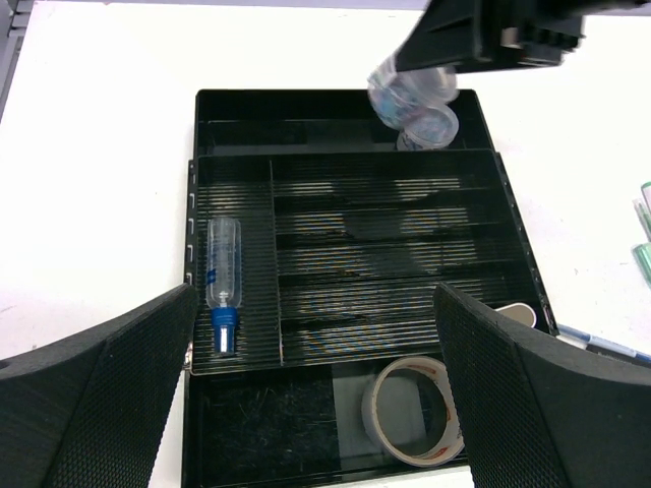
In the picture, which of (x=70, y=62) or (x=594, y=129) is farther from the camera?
(x=594, y=129)

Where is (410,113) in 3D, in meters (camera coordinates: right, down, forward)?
(0.066, -0.113, 0.334)

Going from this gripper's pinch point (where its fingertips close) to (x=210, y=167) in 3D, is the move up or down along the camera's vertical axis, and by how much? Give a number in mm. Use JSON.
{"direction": "up", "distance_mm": 105}

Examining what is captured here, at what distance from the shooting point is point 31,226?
396 millimetres

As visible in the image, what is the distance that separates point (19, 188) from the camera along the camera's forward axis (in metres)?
0.411

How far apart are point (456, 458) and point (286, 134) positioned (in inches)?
14.75

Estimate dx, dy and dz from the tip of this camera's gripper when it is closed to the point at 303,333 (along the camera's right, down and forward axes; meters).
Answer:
(-0.018, 0.057, 0.225)

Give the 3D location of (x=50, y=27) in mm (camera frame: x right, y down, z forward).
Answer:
(-362, -282, 505)

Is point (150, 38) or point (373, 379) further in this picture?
point (150, 38)

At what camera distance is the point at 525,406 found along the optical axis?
82 millimetres

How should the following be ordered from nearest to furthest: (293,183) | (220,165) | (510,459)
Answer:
(510,459)
(220,165)
(293,183)

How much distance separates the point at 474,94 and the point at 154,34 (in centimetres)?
42.0

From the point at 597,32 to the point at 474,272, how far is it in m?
0.500

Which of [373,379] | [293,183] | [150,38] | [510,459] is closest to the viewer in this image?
[510,459]

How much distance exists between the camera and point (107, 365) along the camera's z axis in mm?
92

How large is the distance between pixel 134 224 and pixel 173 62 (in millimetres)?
233

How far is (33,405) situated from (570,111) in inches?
25.38

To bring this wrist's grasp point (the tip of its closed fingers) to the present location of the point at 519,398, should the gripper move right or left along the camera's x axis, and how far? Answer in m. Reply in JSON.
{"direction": "right", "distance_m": 0.048}

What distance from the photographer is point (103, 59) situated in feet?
1.619

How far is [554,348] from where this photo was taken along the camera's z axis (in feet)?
0.282

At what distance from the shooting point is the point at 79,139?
44.3cm

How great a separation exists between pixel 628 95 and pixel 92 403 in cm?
72.8

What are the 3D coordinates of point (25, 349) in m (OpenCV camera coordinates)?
(-0.272, 0.091, 0.349)

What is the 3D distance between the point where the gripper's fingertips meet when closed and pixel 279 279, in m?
0.233

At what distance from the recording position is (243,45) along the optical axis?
1.732 feet

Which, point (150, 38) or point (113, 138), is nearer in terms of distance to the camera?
point (113, 138)

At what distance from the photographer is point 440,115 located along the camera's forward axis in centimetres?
44.1
